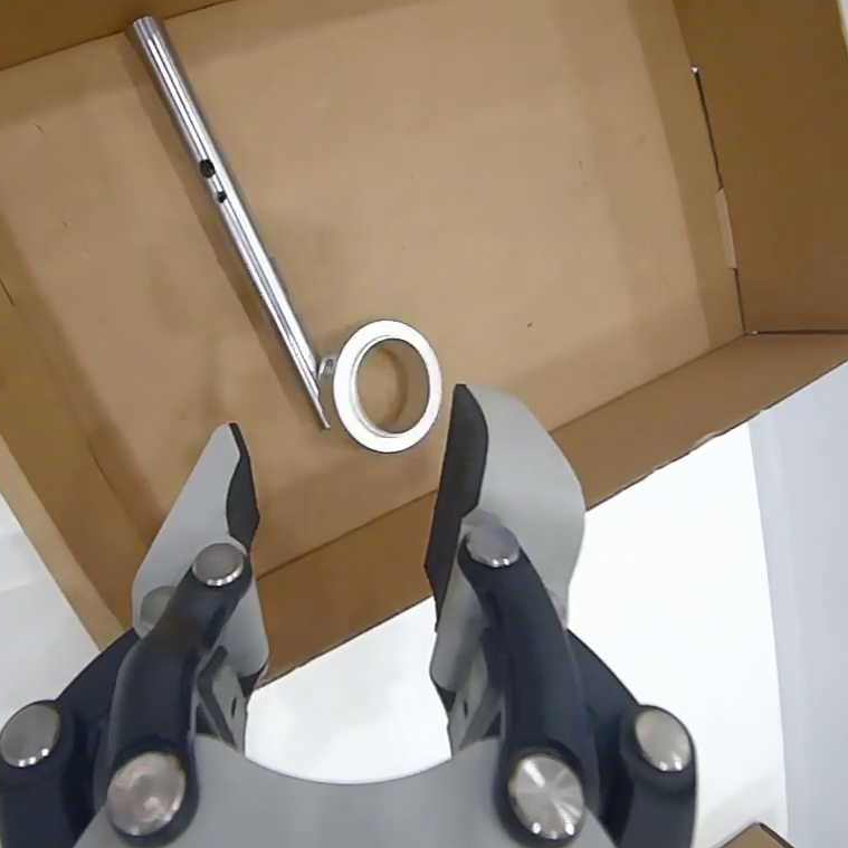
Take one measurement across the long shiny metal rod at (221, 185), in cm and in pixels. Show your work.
Real size ≈ 14.6 cm
Edge pixels: (140, 18), (320, 387)
Apparent size = √((320 − 140)² + (387 − 18)²) = 411 px
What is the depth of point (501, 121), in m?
0.22
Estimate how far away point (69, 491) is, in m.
0.16
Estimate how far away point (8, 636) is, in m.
0.20
